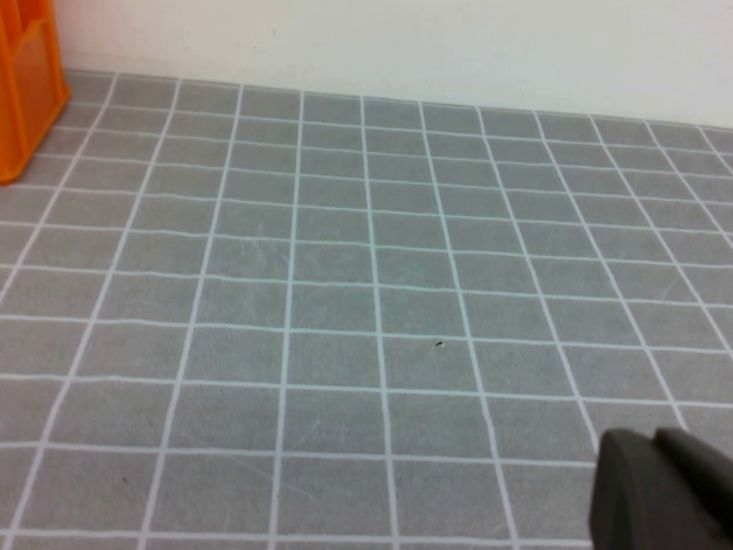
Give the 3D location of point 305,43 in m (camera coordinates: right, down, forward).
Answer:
(-0.047, -0.176, 0.545)

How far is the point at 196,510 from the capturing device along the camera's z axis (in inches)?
10.91

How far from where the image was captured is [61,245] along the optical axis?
0.389 metres

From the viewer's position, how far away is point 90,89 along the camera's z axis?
0.524m

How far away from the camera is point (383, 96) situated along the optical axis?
22.55 inches

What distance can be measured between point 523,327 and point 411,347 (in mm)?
66

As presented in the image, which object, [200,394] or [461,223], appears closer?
[200,394]

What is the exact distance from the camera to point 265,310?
1.208 ft

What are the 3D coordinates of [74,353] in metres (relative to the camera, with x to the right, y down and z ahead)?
(-0.136, 0.036, 0.331)

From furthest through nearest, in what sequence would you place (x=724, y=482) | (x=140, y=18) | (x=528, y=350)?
(x=140, y=18), (x=528, y=350), (x=724, y=482)

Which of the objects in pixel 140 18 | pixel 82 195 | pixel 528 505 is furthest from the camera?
pixel 140 18

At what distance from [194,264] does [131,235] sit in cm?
4.4

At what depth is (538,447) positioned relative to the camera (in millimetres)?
321

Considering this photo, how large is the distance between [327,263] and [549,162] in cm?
21.0

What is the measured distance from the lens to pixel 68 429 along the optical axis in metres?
0.299

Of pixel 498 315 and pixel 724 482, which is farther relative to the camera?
pixel 498 315

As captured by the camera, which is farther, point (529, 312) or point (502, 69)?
point (502, 69)

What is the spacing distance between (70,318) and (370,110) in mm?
292

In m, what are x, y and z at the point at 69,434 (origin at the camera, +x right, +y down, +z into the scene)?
(-0.124, 0.067, 0.297)

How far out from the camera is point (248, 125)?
513 millimetres

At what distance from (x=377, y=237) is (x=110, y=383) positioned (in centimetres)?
17.8

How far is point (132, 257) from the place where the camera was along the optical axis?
0.388m

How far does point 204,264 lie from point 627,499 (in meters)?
0.322
